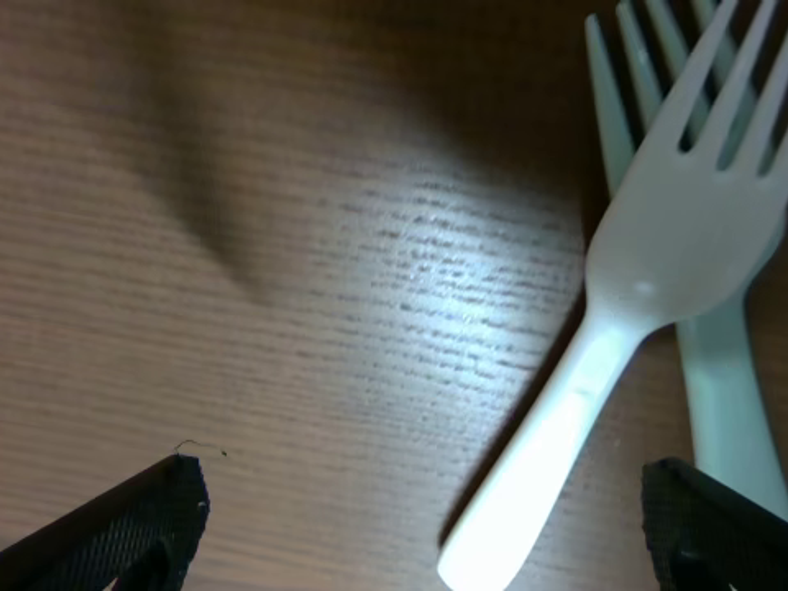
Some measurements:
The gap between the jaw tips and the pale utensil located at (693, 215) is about 7 centimetres.
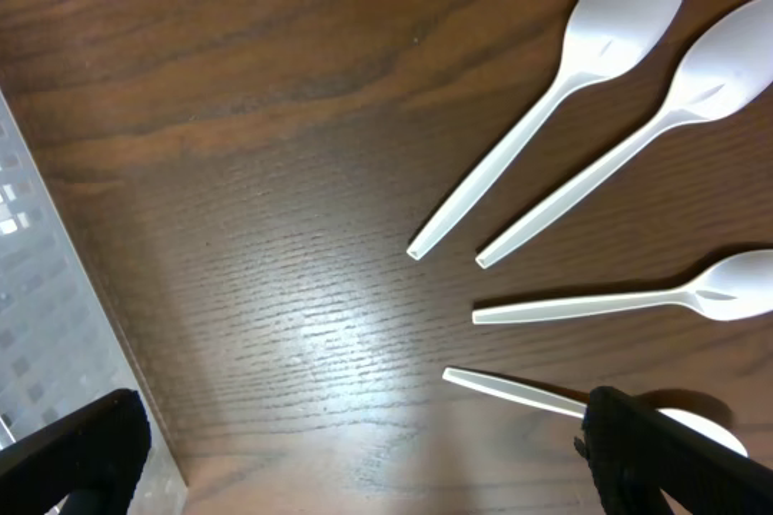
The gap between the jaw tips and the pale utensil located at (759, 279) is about 24 centimetres.
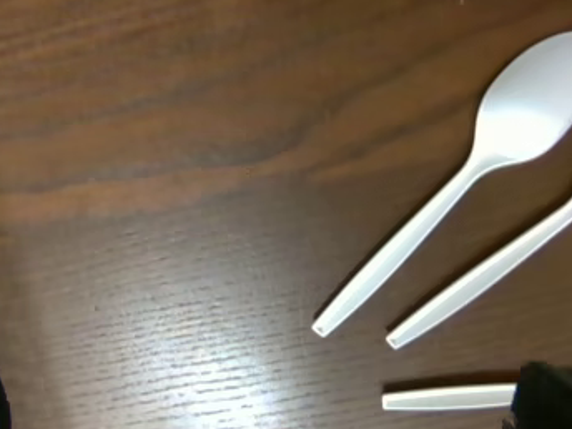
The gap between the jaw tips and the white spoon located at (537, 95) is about 19 centimetres.
